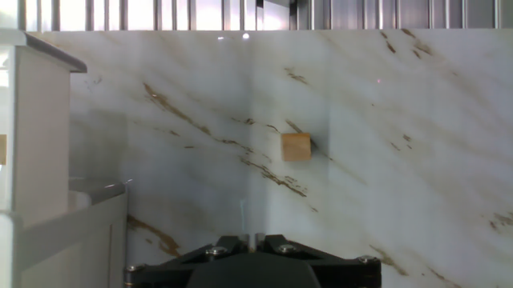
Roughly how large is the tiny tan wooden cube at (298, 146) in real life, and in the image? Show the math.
Real size ≈ 3.1 cm
Edge pixels: (282, 147), (310, 146)
Size in the image = √((310 - 282)² + (147 - 146)²) = 28 px
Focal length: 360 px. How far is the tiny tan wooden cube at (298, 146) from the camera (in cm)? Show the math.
Depth = focal length · real size / size in the image = 360 · 3.1 / 28 = 39.9 cm
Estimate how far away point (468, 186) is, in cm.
42.7
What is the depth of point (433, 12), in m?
0.431
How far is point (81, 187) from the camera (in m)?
0.353
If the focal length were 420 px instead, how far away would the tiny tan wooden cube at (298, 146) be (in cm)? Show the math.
Depth = focal length · real size / size in the image = 420 · 3.1 / 28 = 46.5 cm
